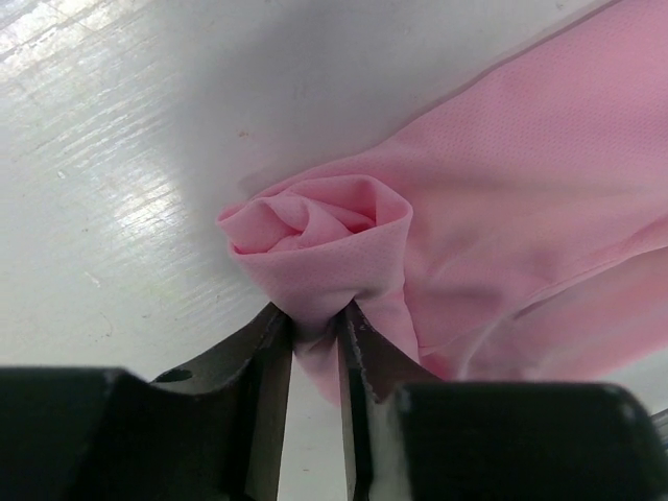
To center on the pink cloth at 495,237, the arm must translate right.
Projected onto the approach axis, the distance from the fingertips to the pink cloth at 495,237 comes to 2.7 centimetres.
